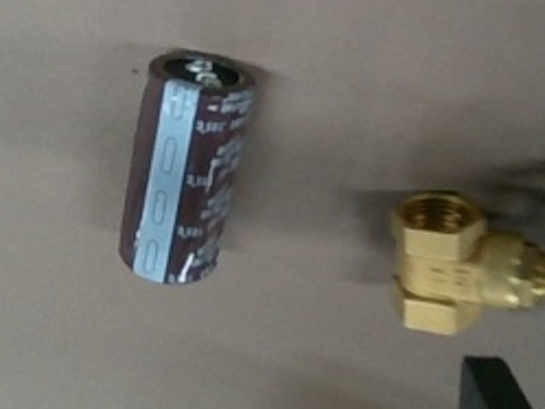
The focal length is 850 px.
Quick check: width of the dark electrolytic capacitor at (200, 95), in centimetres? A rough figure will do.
3 centimetres
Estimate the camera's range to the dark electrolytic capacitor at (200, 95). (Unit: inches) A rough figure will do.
9 inches
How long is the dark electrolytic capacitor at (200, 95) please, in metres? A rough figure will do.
0.07 metres
